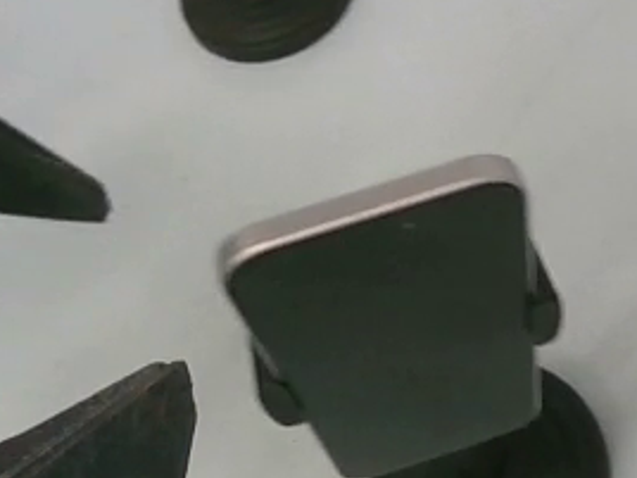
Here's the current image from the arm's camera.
Between the surface at x=36, y=15 and the surface at x=284, y=324, the greater distance from the camera belongs to the surface at x=36, y=15.
The distance between the lens and the surface at x=288, y=89 is 57.0 centimeters.
Measured from the camera, the closer of the surface at x=307, y=398 and the surface at x=410, y=448 is the surface at x=307, y=398.
